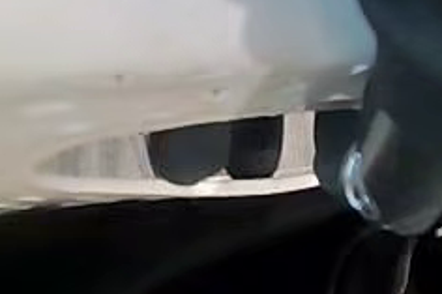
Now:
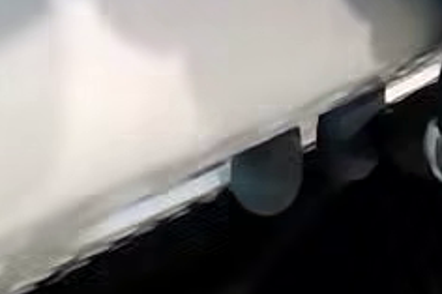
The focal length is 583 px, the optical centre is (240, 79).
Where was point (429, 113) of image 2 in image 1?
on the gripper
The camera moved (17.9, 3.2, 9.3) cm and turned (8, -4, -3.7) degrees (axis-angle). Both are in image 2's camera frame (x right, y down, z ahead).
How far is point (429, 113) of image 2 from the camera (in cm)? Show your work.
Match in image 1: it moves with the camera, so can't triangulate
Estimated depth: about 10.7 cm
